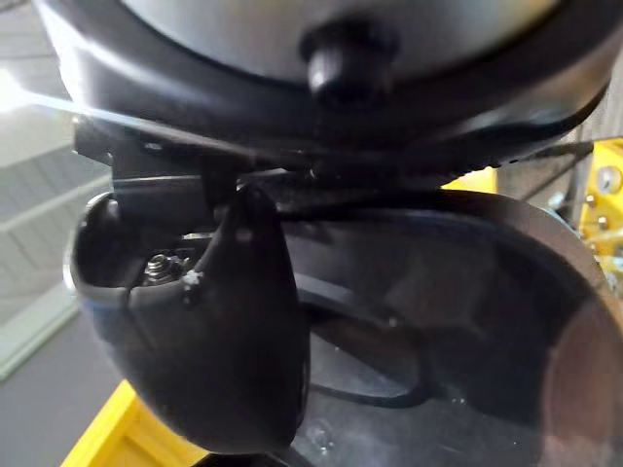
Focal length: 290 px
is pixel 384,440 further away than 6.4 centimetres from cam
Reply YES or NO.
YES
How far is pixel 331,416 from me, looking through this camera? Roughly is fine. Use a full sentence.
The picture puts pixel 331,416 at a depth of 12 centimetres.
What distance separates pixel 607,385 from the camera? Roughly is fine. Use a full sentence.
Seen from the camera, pixel 607,385 lies at a depth of 7 centimetres.
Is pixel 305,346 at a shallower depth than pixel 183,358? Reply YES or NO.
NO
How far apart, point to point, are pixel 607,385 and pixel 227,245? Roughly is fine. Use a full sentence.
The distance from pixel 607,385 to pixel 227,245 is 10 centimetres.
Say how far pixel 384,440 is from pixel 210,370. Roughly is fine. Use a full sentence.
The Euclidean distance from pixel 384,440 to pixel 210,370 measures 8 centimetres.
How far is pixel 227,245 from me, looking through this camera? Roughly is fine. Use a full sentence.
The range from the camera to pixel 227,245 is 6 centimetres.
